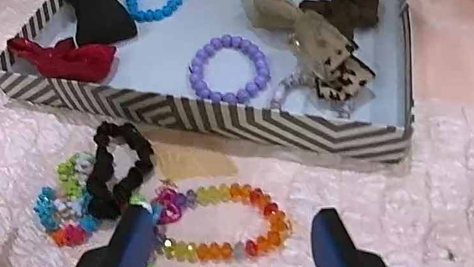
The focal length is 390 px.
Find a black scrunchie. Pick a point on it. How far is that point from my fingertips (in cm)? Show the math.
Where the fingertips would meet: at (231, 222), depth: about 12.9 cm
Black scrunchie: at (107, 204), depth: about 21.9 cm
Forward = object depth - fingertip depth = 21.9 - 12.9 = 9.0 cm
Right of the fingertips: about -7.2 cm
Down from the fingertips: about 1.7 cm
Distance = sqrt(forward^2 + right^2 + down^2) = sqrt(9.0^2 + (-7.2)^2 + 1.7^2) = 11.7 cm
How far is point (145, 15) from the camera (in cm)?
35.7
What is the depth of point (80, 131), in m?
0.279
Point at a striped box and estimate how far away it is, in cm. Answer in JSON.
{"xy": [375, 143], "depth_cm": 21.6}
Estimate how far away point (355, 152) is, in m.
0.227
